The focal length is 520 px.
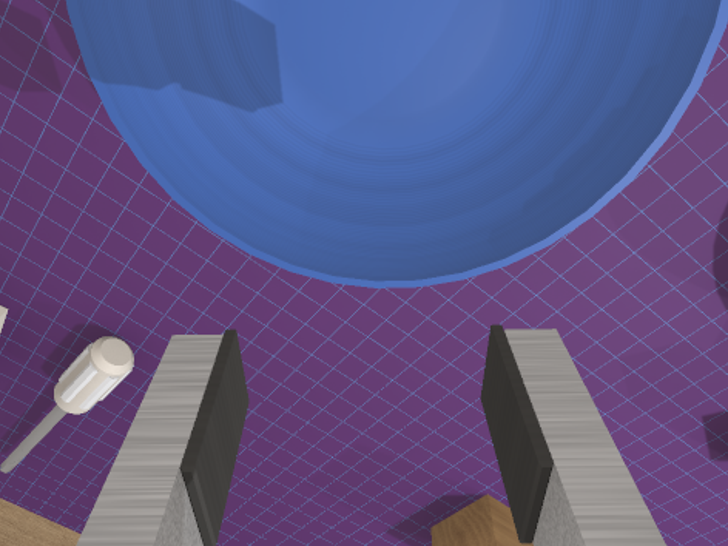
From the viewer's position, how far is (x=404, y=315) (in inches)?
9.52

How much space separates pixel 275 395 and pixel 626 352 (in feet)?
0.569

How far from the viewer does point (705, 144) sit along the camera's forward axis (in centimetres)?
19.1

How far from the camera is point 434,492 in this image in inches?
12.32

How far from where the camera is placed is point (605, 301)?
0.762ft

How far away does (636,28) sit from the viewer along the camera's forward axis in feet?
0.497

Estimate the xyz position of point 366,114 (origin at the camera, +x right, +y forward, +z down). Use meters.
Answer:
(0.001, 0.187, -0.058)

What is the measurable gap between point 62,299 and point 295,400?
124 mm

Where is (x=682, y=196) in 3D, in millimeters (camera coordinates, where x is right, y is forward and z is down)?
(124, 203, -30)

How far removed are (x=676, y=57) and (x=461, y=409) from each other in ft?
0.615

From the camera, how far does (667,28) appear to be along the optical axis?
0.145 metres

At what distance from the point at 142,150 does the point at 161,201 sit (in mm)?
56

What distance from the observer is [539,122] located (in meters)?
0.177

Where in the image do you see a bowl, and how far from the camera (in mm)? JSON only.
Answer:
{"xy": [398, 48], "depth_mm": 173}

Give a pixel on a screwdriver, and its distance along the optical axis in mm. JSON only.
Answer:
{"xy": [80, 389], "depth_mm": 248}

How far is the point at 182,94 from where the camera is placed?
169 millimetres
